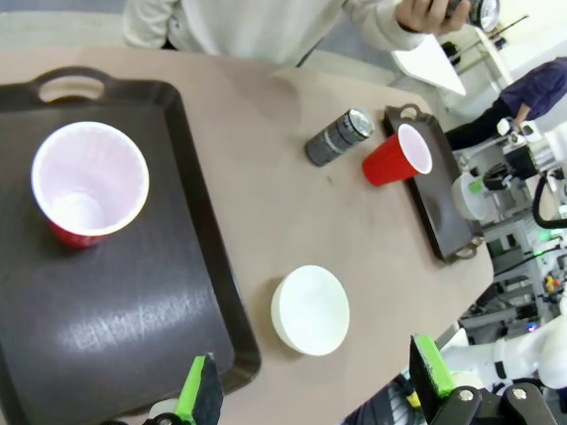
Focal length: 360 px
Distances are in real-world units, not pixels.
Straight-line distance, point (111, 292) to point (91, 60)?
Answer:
301 millimetres.
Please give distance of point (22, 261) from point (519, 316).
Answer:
2763 millimetres.
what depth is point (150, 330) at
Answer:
348 millimetres.
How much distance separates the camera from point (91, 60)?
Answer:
402 millimetres.
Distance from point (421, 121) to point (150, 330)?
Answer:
852 millimetres.
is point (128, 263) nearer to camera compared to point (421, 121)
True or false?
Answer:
True.
